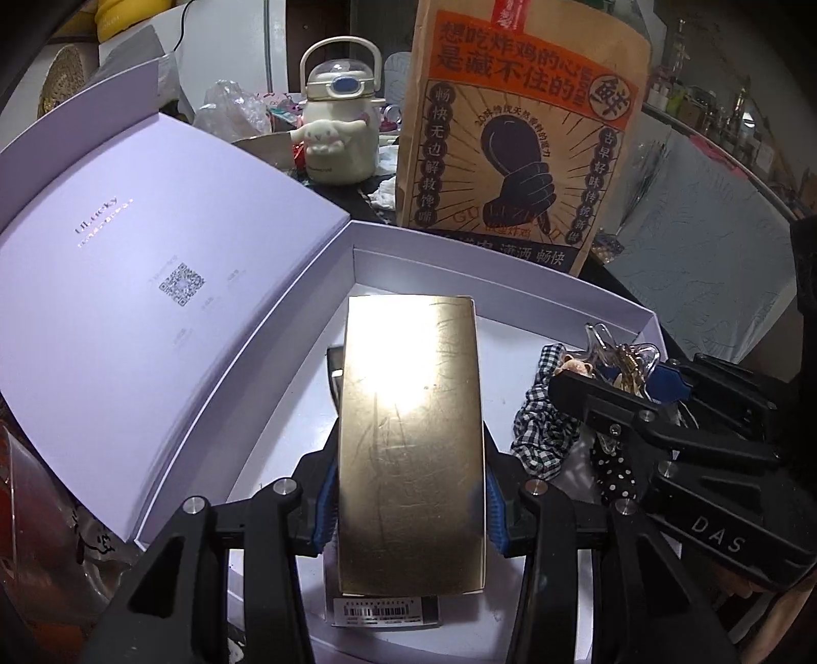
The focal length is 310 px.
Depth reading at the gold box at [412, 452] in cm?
Roughly 8.6 centimeters
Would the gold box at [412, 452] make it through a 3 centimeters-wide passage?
No
